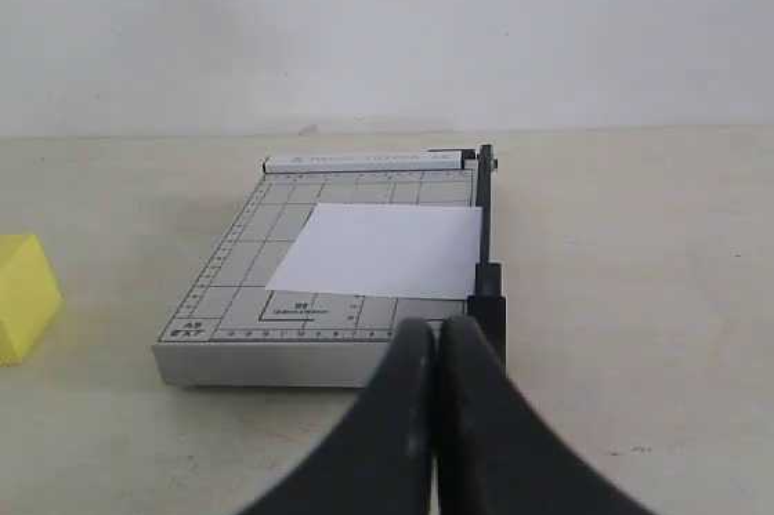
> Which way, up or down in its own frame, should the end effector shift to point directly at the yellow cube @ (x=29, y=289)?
down
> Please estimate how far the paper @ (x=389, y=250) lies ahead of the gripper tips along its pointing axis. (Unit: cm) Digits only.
30
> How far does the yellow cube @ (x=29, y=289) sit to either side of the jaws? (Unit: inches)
left: 10
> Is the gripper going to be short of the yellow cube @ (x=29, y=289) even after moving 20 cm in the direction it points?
Yes.
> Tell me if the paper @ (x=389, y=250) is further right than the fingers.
No.
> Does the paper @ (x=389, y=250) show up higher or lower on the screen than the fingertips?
Higher.
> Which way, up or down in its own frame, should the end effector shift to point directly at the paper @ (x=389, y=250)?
down
